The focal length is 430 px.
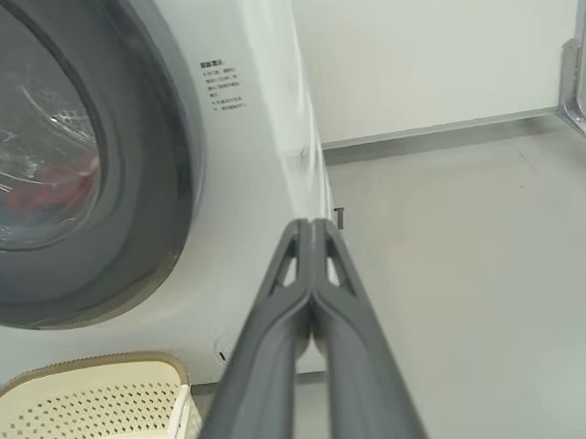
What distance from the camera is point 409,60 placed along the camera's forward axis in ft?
2.912

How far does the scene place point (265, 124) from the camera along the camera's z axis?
36.4 cm

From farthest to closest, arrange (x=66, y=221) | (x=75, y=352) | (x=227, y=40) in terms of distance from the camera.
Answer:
(x=75, y=352) > (x=66, y=221) > (x=227, y=40)

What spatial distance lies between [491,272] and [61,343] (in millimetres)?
628

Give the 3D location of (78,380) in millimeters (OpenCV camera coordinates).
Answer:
(-267, 200, 514)

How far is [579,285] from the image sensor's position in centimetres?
60.2

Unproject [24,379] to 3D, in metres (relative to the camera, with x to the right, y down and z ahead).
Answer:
(-0.327, 0.195, 0.502)

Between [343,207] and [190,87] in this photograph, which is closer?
[190,87]

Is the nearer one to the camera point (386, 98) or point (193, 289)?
point (193, 289)

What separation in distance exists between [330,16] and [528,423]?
77.3cm

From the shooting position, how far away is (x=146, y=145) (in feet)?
1.107

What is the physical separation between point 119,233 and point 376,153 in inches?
32.54

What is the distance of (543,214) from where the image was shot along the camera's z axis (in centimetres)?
75.0

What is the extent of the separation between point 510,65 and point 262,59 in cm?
74.5

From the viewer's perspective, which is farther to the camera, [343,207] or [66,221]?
[343,207]

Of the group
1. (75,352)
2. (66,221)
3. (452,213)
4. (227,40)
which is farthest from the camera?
(452,213)

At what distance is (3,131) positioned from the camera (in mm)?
441

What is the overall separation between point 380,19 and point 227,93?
0.626 metres

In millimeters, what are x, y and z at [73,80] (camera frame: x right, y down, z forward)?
(-169, -107, 322)

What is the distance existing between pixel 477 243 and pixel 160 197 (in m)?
0.568

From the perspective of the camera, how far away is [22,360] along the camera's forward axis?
550 mm

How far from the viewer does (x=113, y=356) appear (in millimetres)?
514

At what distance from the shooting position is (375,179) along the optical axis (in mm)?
990
